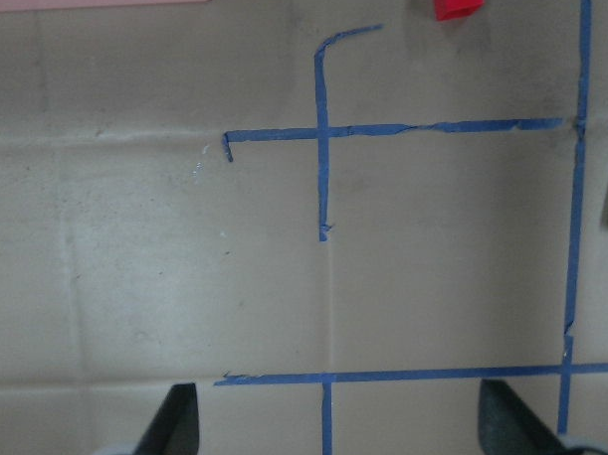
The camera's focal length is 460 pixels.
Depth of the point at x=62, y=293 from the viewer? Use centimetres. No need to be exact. approximately 45 cm
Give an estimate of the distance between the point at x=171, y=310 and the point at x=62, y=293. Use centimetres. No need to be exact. approximately 11 cm
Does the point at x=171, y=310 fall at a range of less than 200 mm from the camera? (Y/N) N
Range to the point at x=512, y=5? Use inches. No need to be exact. approximately 16 in
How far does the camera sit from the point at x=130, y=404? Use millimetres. approximately 471 mm
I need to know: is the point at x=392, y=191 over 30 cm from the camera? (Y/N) Y
